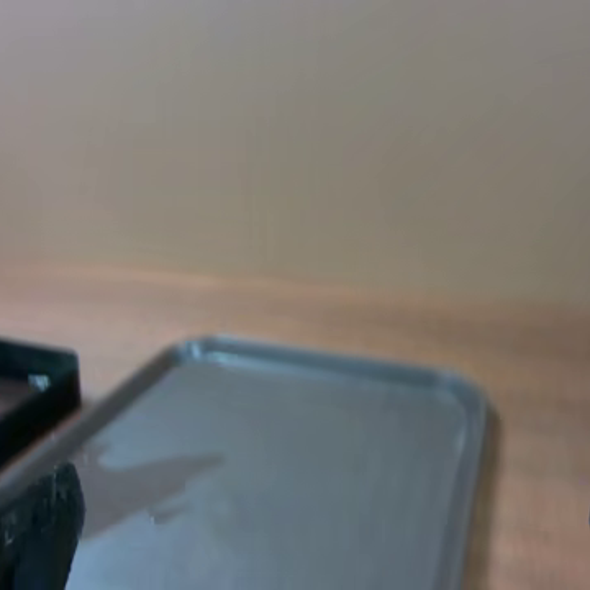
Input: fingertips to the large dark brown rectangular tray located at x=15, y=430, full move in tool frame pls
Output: Left by 24.1 cm, down by 18.4 cm and forward by 24.0 cm
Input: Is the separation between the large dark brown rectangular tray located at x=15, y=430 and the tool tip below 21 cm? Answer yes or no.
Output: No
